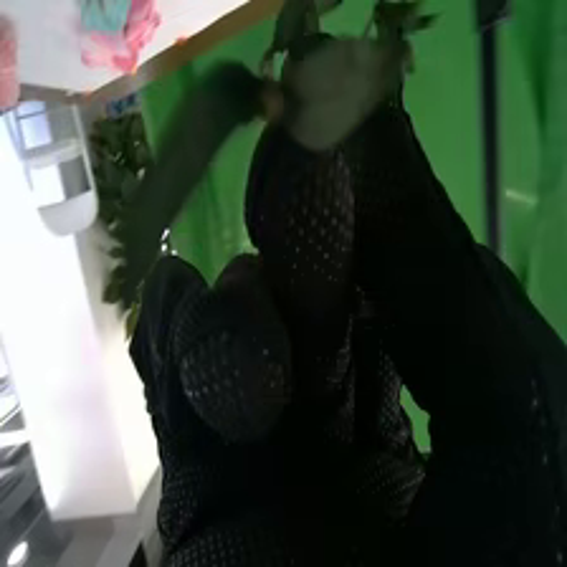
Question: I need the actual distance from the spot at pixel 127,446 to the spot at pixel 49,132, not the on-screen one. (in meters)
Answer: Roughly 1.631 m

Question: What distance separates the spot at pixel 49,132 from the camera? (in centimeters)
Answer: Roughly 222.1 cm

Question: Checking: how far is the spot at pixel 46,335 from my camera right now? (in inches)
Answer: Roughly 98.2 in

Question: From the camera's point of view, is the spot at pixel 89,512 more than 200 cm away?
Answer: Yes

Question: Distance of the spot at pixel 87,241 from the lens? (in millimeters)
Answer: Roughly 2385 mm

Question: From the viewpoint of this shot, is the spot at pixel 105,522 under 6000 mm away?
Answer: Yes

